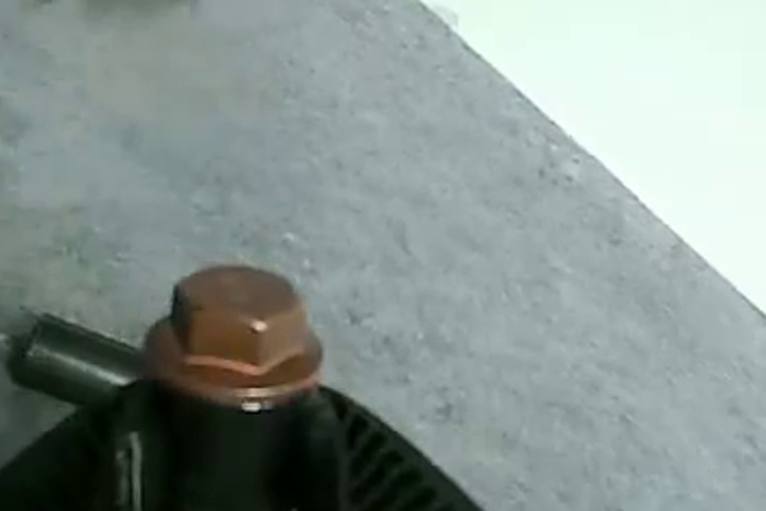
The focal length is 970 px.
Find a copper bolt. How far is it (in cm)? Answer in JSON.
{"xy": [238, 343], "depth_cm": 11.3}
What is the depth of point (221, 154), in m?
0.314
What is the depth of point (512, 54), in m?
0.454
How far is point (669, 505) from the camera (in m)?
0.308
